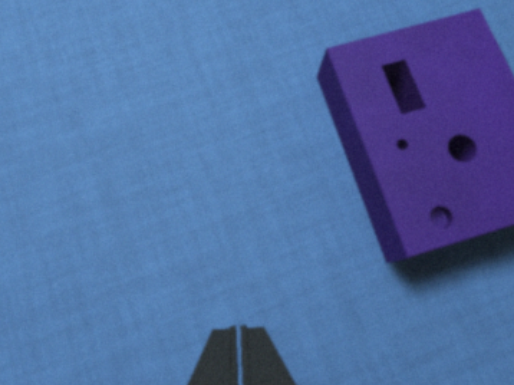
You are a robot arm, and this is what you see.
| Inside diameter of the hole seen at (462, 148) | 12 millimetres |
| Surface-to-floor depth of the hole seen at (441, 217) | 5 millimetres |
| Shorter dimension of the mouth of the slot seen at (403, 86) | 11 millimetres |
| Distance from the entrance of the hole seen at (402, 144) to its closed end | 5 millimetres |
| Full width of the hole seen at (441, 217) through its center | 9 millimetres |
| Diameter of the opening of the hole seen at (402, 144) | 5 millimetres |
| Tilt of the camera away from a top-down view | 14° |
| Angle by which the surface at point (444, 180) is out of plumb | 90° |
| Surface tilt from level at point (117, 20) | 0° |
